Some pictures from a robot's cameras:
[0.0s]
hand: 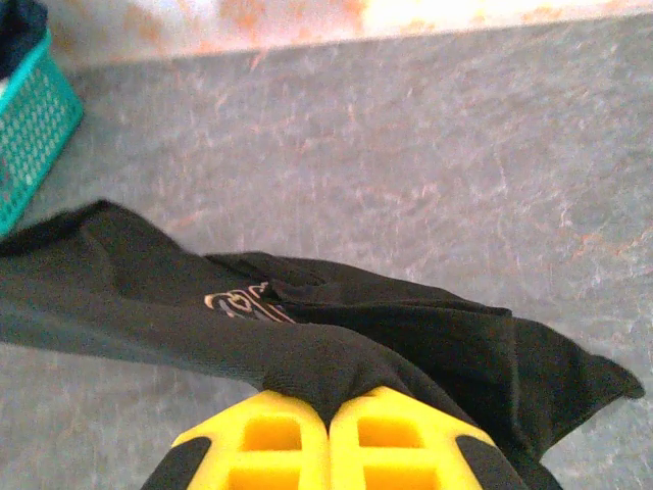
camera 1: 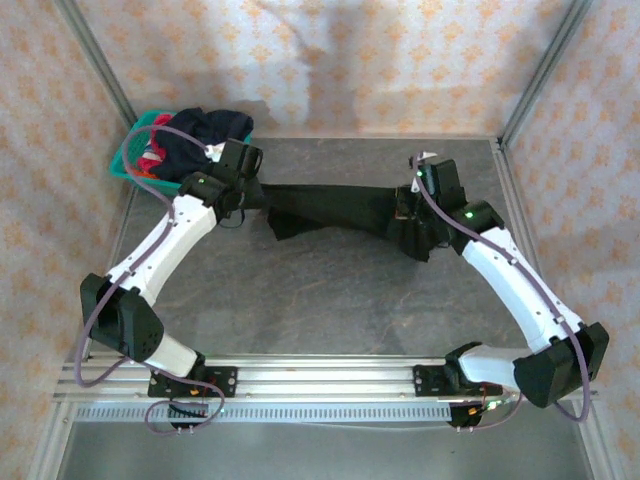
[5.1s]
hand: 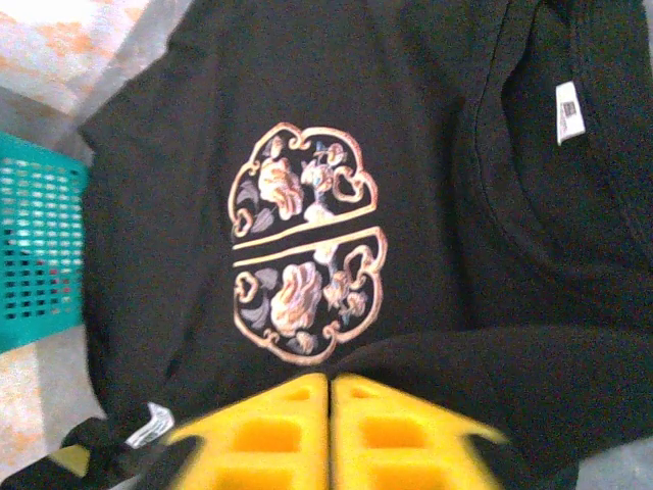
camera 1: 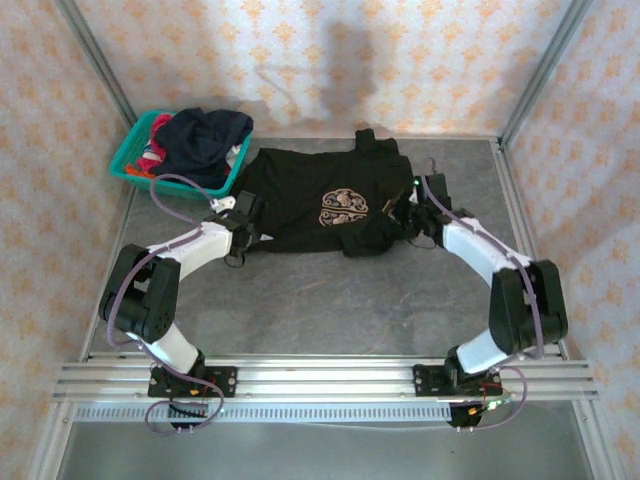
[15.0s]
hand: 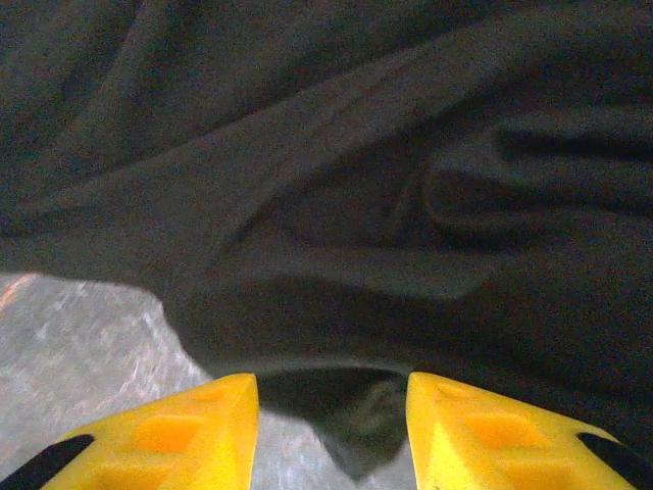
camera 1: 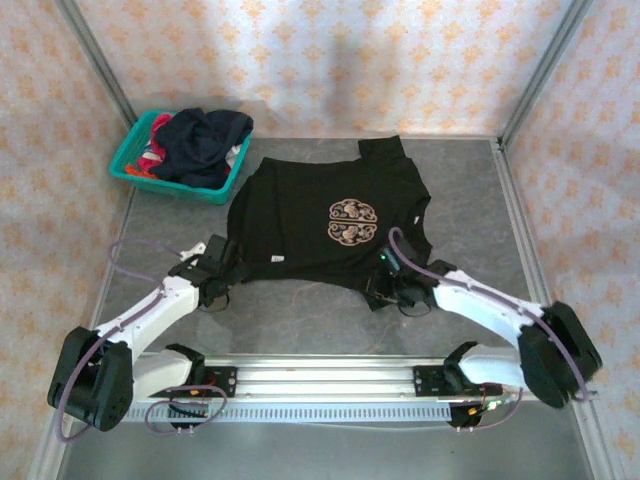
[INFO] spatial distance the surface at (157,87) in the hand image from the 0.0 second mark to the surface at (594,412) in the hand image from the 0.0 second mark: 585 mm
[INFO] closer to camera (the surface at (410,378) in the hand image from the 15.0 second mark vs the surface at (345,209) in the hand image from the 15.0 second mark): The surface at (410,378) in the hand image from the 15.0 second mark
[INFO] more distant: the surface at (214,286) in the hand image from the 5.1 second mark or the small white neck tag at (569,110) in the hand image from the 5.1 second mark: The surface at (214,286) in the hand image from the 5.1 second mark
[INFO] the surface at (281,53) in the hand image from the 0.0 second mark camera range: 502 mm
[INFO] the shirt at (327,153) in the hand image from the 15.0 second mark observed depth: 110 mm
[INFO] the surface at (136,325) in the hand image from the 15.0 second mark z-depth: 160 mm
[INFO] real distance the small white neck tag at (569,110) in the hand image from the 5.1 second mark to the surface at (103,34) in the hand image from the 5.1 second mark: 478 mm
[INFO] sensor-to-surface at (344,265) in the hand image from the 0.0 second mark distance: 366 mm
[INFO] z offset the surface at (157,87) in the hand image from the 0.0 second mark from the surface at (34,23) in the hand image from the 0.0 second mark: 106 mm
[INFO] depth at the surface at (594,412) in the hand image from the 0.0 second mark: 286 mm
